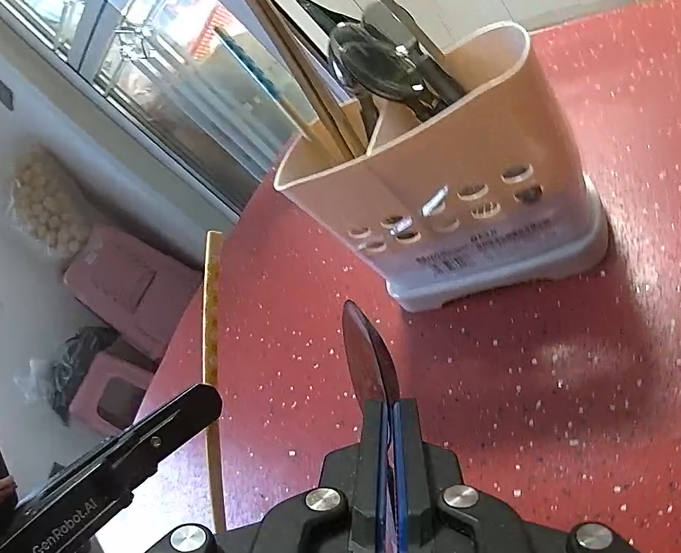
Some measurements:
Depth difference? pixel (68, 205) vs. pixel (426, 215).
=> Pixel (68, 205) is farther by 44.0 inches.
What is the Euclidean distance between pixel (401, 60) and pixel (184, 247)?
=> Around 56.8 inches.
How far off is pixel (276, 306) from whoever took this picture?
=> Looks like 17.6 inches.
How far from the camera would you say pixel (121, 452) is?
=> Roughly 5.9 inches.
